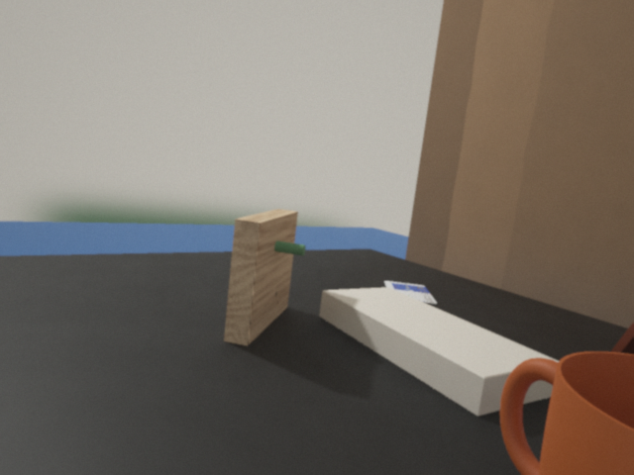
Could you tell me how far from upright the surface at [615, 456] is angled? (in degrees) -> 0
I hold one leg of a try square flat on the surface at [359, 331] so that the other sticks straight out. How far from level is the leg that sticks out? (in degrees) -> 0
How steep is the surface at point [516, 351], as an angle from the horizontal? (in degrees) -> 0
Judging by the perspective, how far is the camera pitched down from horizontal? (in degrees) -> 9
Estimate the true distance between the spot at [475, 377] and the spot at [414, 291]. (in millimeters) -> 304
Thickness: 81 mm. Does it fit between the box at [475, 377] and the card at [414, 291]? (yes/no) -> no
